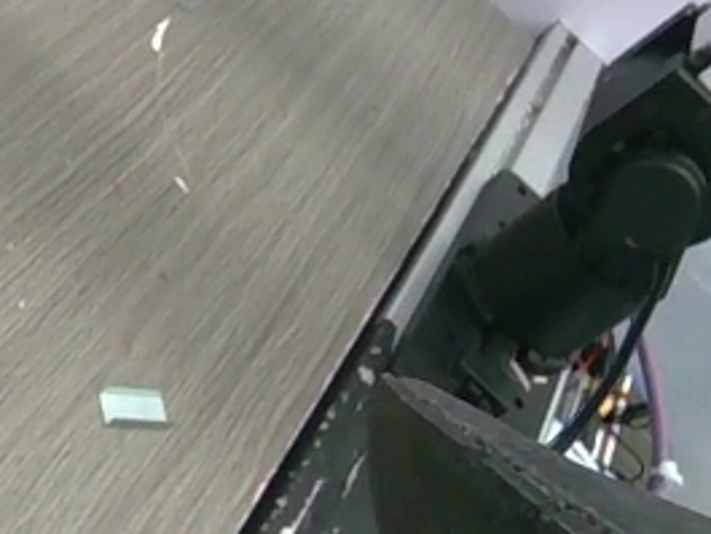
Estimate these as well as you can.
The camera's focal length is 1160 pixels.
Question: Which is nearest the camera out of pixel (x=277, y=36) and pixel (x=207, y=124)? Reply in plain English.
Answer: Pixel (x=207, y=124), it seems.

Question: In three-dimensional space, how far apart are pixel (x=277, y=36) and pixel (x=374, y=323) in centimeters? Reply in plain English.
Answer: It comes to 16.7 centimeters.

Question: Which of these two is further from the camera: pixel (x=465, y=122), pixel (x=374, y=323)? Reply in plain English.
Answer: That's pixel (x=465, y=122).

Question: Please estimate how far pixel (x=207, y=124) lies from pixel (x=532, y=309). In centimeters, please. Reply in plain English.
Answer: Roughly 15.9 centimeters.

